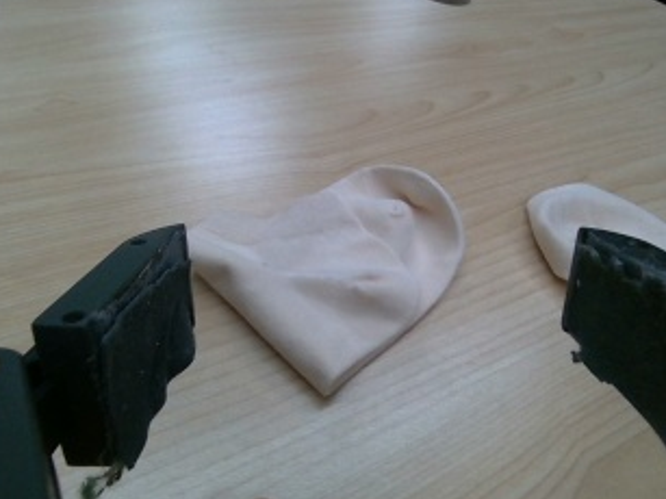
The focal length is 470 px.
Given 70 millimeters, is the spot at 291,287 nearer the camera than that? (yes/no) No
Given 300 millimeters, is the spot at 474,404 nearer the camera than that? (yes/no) Yes
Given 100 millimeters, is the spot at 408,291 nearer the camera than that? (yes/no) No
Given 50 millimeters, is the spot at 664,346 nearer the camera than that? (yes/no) No
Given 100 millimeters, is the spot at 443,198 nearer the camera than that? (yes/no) No
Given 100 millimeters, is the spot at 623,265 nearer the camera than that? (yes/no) Yes
